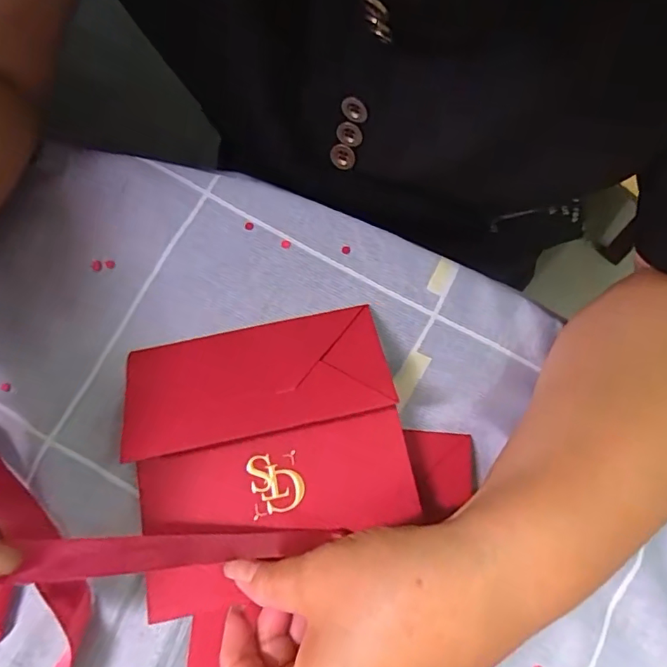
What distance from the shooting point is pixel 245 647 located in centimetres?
21.9

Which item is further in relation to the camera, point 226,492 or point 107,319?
point 107,319

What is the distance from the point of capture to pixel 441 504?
253mm

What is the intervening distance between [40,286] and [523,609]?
0.293m

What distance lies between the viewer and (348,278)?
29.4 cm

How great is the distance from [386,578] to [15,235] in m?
0.275

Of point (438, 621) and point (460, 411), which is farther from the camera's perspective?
point (460, 411)

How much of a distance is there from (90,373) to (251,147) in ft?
0.523

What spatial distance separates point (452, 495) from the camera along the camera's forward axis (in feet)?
0.844

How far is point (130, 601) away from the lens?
257 millimetres

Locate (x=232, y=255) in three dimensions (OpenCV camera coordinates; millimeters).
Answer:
(-60, -47, 296)

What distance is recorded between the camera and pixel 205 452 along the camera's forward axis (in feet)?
0.841

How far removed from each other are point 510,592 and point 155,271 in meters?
0.242

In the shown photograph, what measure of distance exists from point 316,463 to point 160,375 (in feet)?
0.318

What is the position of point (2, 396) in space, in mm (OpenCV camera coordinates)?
(-187, 35, 280)

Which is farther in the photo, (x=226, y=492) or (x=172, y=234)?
(x=172, y=234)

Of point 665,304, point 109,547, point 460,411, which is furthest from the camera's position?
point 460,411

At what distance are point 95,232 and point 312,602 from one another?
238mm

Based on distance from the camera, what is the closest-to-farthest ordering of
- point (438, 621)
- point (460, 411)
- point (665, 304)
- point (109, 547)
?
point (438, 621), point (109, 547), point (665, 304), point (460, 411)

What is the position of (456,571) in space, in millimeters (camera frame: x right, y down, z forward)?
(43, 82, 171)

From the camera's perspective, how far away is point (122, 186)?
0.985 feet

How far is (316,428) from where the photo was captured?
0.261m

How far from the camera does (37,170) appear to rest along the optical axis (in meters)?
0.298
